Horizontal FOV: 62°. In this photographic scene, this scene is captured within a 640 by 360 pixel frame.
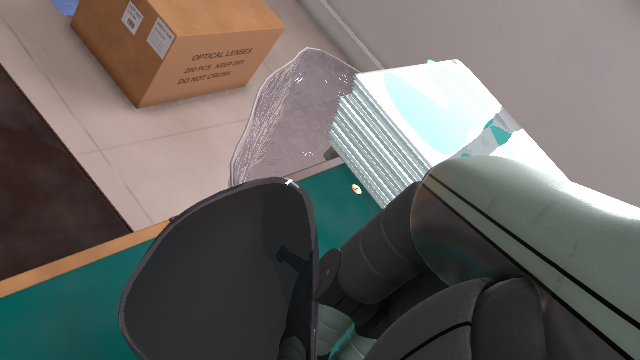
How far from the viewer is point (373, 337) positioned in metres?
0.19

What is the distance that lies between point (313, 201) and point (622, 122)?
1.82 m

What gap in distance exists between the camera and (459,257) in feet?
0.38

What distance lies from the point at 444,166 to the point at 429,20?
2111 millimetres

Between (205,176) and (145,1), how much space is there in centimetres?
44.8

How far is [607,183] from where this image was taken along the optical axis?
1.90m

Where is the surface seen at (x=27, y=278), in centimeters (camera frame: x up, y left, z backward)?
(-3.8, 11.4, -20.8)

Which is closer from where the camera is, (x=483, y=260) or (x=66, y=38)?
(x=483, y=260)

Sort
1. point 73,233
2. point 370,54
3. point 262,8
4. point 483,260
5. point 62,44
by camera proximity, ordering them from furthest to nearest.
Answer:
point 370,54
point 262,8
point 62,44
point 73,233
point 483,260

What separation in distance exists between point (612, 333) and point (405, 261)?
0.09 meters

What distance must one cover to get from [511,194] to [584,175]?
6.692 ft

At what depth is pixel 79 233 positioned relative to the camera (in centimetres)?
57.0

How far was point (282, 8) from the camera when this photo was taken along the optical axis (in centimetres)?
229.2

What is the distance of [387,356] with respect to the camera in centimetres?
10.0

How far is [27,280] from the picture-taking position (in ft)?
0.68

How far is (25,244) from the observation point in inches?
20.82

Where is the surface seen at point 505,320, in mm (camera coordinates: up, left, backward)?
(-23, -30, -87)

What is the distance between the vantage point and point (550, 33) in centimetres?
188.7

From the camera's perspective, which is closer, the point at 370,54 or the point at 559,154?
the point at 559,154

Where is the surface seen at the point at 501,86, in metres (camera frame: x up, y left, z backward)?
(0.353, -0.686, -2.023)

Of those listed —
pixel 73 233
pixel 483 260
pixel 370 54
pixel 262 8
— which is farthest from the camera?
pixel 370 54

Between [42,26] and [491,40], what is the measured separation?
1.50 meters

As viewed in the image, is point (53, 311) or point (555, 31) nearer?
point (53, 311)
